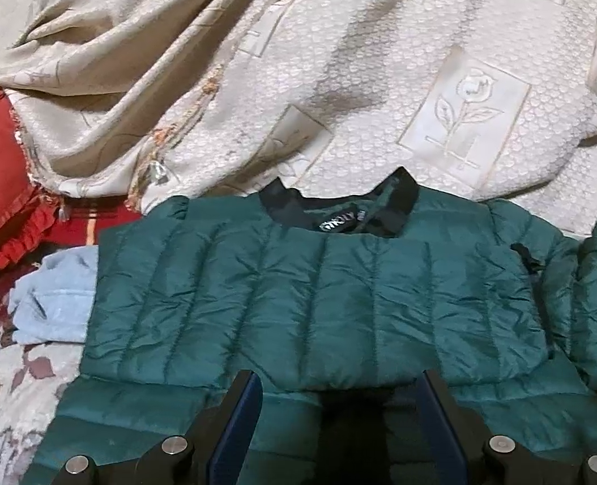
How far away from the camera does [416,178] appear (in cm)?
38.0

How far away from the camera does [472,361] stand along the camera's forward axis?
0.22 meters

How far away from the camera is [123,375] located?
23.1 cm

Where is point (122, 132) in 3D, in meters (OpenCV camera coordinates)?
(-0.240, -0.153, 0.416)

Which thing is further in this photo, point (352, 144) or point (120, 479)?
point (352, 144)

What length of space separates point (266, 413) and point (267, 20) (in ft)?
1.31

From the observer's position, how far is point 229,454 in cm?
7.8

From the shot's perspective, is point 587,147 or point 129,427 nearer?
point 129,427

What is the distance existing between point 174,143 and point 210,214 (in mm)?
128

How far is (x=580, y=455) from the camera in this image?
0.14 metres

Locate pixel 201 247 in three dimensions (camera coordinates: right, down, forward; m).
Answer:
(-0.085, 0.003, 0.300)

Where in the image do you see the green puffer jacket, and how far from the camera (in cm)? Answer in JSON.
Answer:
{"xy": [316, 303], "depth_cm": 25.8}

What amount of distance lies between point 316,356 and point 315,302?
0.05m

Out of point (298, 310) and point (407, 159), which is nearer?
point (298, 310)

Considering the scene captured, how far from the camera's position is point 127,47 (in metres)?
0.36

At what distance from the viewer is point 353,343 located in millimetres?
229

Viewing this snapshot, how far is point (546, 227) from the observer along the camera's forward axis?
0.962ft

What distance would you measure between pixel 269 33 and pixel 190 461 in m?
0.41
